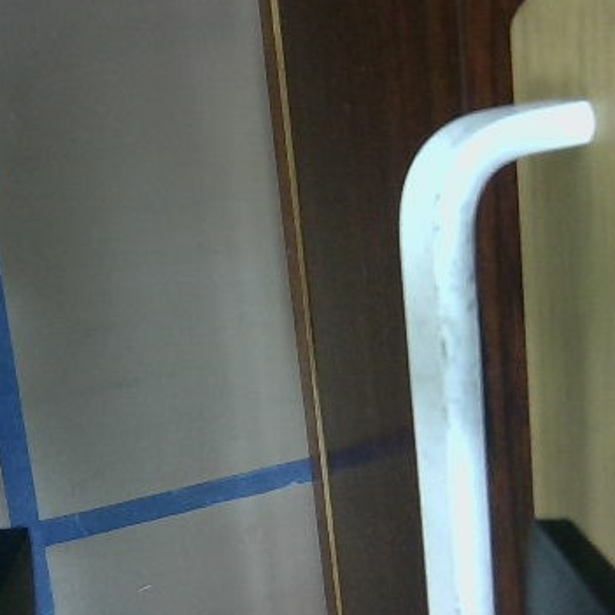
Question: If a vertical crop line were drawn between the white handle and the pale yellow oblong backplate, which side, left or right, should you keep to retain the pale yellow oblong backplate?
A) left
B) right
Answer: B

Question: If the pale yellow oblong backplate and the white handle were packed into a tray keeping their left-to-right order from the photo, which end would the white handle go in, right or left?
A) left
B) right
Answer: A

